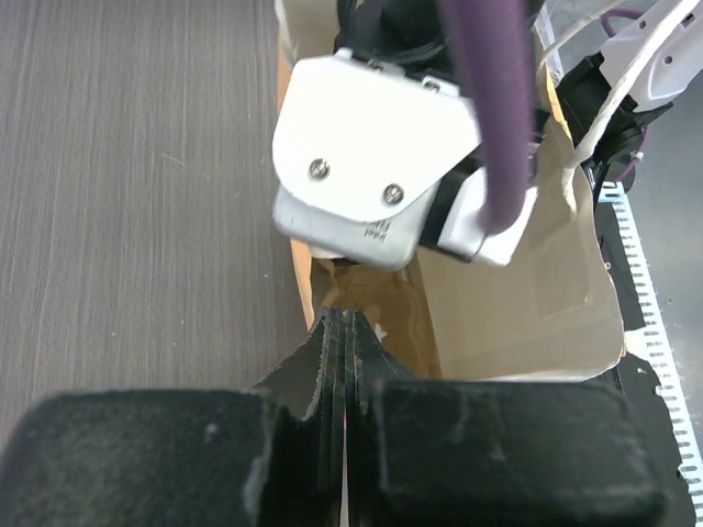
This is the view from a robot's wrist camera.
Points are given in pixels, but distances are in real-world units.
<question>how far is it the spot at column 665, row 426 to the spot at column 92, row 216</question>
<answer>The distance is about 61.4cm.</answer>
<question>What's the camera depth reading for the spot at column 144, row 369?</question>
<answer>Around 39.9cm.</answer>
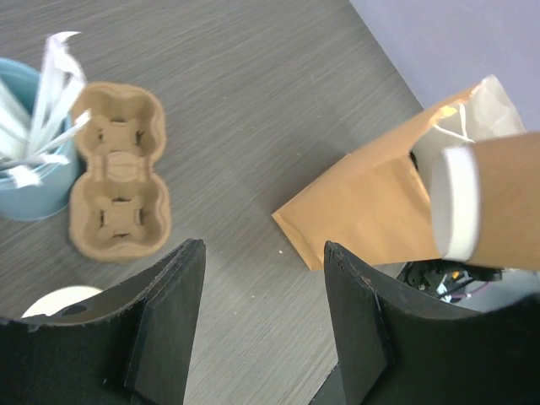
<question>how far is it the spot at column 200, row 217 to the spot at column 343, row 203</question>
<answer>The distance is about 20.5cm.</answer>
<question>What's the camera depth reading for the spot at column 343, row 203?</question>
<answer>Around 38.1cm.</answer>
